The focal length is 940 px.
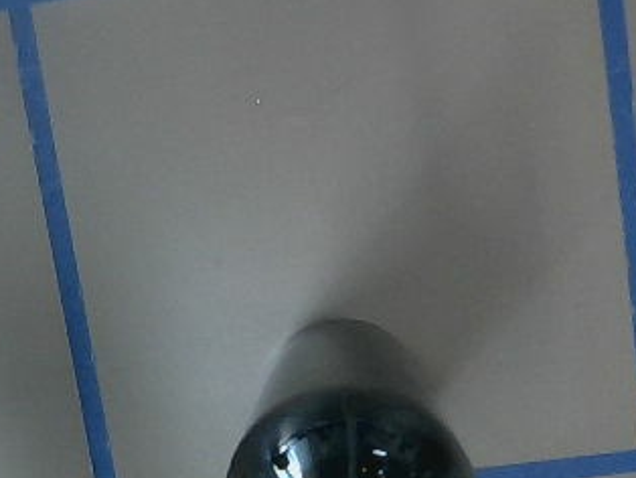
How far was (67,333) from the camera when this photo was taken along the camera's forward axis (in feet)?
1.340

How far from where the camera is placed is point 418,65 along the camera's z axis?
39.7cm

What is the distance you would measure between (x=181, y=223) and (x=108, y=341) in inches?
2.45

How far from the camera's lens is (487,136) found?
0.399 metres

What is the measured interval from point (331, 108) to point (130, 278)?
11.3 cm

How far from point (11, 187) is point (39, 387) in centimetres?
9.1

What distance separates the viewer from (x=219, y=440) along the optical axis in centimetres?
41.0

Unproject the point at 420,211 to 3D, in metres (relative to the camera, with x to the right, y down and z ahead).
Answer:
(0.043, -0.011, 0.401)

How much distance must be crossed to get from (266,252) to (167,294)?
0.156 ft

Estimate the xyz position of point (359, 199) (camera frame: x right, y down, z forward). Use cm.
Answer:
(1.7, -1.6, 40.2)

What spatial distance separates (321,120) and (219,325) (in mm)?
98

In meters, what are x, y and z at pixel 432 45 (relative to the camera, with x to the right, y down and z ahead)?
(0.046, -0.079, 0.397)

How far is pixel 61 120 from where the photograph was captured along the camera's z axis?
1.320ft

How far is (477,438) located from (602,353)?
0.208 feet

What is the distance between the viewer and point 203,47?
39.9 centimetres

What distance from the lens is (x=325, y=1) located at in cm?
39.7

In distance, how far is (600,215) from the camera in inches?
15.73

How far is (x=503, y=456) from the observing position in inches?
16.03
